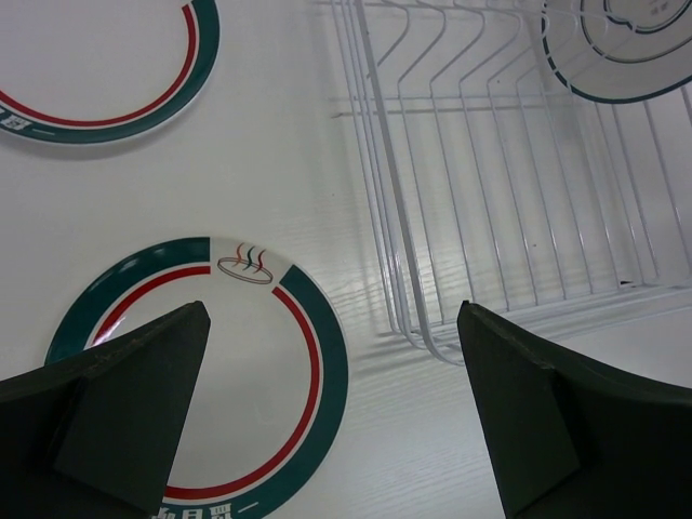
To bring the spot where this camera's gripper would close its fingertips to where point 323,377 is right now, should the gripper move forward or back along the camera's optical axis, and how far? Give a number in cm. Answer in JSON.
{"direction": "forward", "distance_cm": 16.8}

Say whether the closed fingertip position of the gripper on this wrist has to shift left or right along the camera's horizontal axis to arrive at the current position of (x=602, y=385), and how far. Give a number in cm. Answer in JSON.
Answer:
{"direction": "right", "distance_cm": 5.1}

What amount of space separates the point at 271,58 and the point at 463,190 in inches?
7.98

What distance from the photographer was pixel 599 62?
1.220ft

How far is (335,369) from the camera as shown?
0.319 meters

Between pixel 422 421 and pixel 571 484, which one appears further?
pixel 422 421

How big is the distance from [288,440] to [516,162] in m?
0.319

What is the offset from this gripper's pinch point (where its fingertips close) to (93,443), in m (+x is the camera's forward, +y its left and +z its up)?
(-0.065, 0.045, -0.019)

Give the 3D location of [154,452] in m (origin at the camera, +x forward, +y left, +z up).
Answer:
(0.110, 0.051, -0.050)

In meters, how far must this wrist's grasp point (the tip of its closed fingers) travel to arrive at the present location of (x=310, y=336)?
0.178

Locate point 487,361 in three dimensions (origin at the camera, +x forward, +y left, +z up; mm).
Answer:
(123, -40, -30)

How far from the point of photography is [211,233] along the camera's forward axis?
1.050ft

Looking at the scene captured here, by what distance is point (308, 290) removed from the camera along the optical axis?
0.326 meters

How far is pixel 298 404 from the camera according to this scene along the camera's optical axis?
311mm

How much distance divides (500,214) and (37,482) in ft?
1.246

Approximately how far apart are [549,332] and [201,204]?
1.039 feet

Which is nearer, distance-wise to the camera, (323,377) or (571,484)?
(571,484)

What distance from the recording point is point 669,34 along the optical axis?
323 millimetres

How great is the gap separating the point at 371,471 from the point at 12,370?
255 millimetres

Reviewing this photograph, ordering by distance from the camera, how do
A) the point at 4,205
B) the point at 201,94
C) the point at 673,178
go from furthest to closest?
1. the point at 673,178
2. the point at 201,94
3. the point at 4,205

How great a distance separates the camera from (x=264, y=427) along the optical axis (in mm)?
303

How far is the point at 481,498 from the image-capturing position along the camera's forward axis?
33.5 cm

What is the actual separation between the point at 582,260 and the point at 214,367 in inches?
13.54

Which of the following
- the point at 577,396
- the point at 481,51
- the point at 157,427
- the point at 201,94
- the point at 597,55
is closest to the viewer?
the point at 577,396

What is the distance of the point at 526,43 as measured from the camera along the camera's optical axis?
0.436m

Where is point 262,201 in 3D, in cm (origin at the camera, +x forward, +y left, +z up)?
(33.4, 6.9, 4.6)

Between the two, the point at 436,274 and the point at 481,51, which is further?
the point at 481,51
